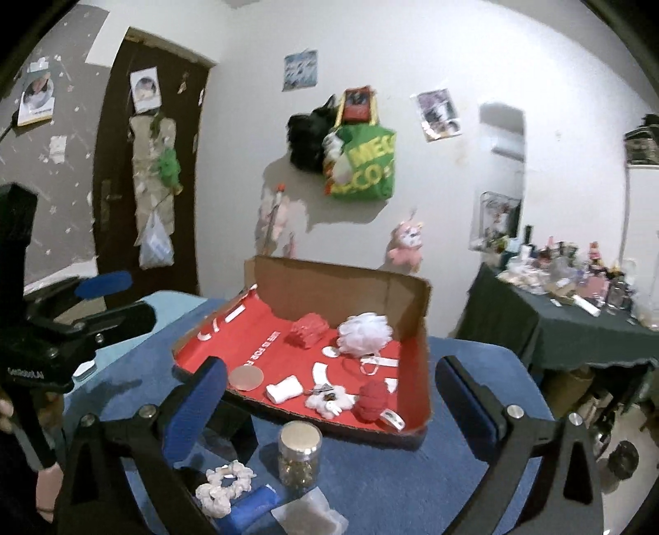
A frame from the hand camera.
In this image, the depth of the surface at (410, 314) is roughly 1.5 ft.
The distance from the camera to the surface at (375, 262) exceeds that to the surface at (365, 151) by 1.1 ft.
The surface at (324, 237) sits deeper in the scene than the surface at (258, 493), by 3.9 ft.
The distance between the lens and the surface at (260, 147) is 4.2 ft.
